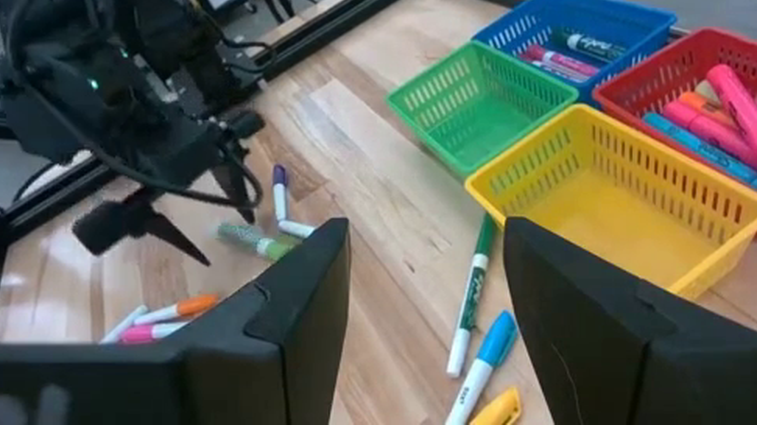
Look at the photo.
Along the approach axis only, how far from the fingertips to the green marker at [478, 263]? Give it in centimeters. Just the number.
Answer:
22.0
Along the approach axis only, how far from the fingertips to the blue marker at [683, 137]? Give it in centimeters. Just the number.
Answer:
25.5
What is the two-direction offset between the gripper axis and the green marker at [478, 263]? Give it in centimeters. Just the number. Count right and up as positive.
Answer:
(+6.3, -15.4)
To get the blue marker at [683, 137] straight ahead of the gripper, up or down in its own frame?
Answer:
down
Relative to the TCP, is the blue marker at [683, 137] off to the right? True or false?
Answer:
true
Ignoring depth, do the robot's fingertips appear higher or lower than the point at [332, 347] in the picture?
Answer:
higher
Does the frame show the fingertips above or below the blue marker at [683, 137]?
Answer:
below
